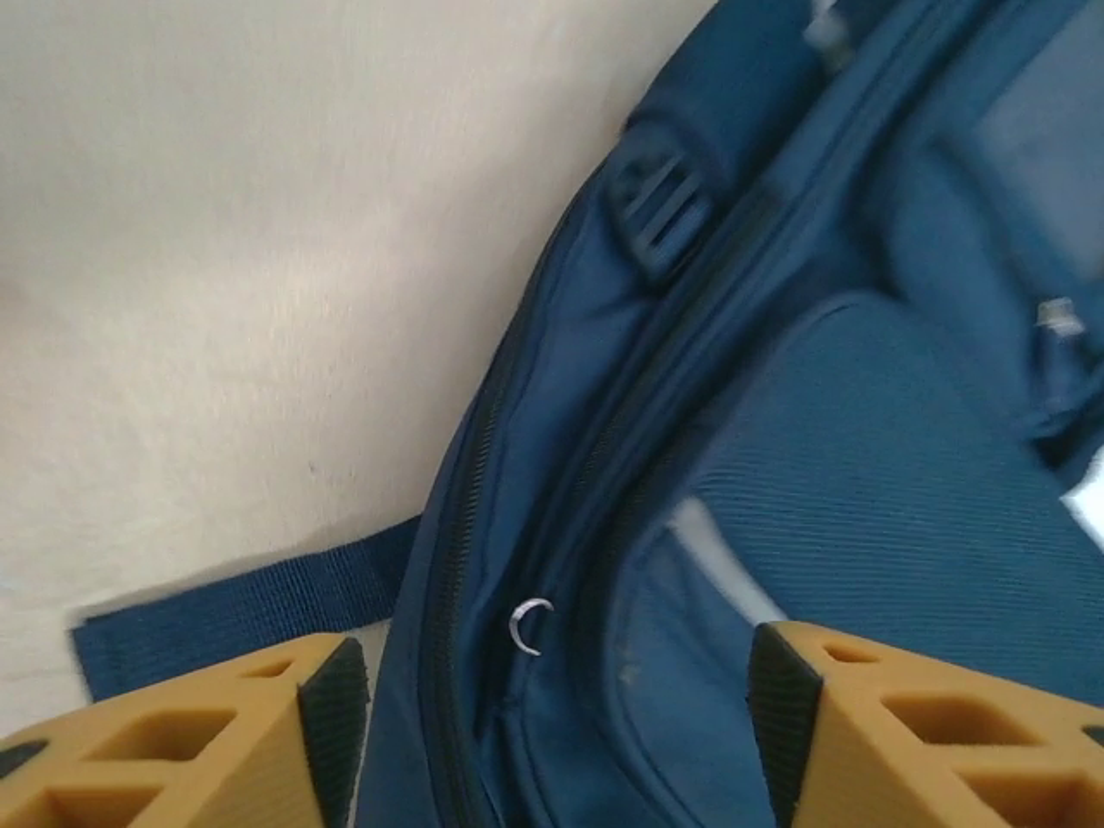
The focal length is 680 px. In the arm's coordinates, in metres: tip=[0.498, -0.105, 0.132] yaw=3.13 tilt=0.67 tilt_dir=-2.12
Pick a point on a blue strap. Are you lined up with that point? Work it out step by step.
Blue strap: at (242, 604)
Where the gripper would land, going straight down: (453, 592)
Gap right in the image ~ -0.044 m
Gap up in the image ~ -0.009 m
Image right, in the arm's axes = (cos(yaw), sin(yaw)) = (cos(3.13), sin(3.13)) = (-1.000, 0.012)
Image up, in the arm's axes = (-sin(yaw), cos(yaw)) = (-0.012, -1.000)
Move = gap right * image right + gap up * image up = -0.044 * (-1.000, 0.012) + (-0.009) * (-0.012, -1.000) = (0.044, 0.008) m
New position = tip + move = (0.498, -0.105) + (0.044, 0.008) = (0.542, -0.097) m
Distance to move = sqrt(0.044**2 + 0.008**2) = 0.045 m
Lined up (within 0.02 m)? 0.045 >= 0.02, so no
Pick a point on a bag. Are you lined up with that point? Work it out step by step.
Bag: at (777, 432)
Where the gripper would land, going straight down: (453, 592)
Gap right in the image ~ 0.083 m
Gap up in the image ~ 0.036 m
Image right, in the arm's axes = (cos(yaw), sin(yaw)) = (cos(3.13), sin(3.13)) = (-1.000, 0.012)
Image up, in the arm's axes = (-sin(yaw), cos(yaw)) = (-0.012, -1.000)
Move = gap right * image right + gap up * image up = 0.083 * (-1.000, 0.012) + 0.036 * (-0.012, -1.000) = (-0.083, -0.035) m
New position = tip + move = (0.498, -0.105) + (-0.083, -0.035) = (0.415, -0.140) m
Distance to move = sqrt((-0.083)**2 + (-0.035)**2) = 0.090 m
Lined up (within 0.02 m)? 0.090 >= 0.02, so no
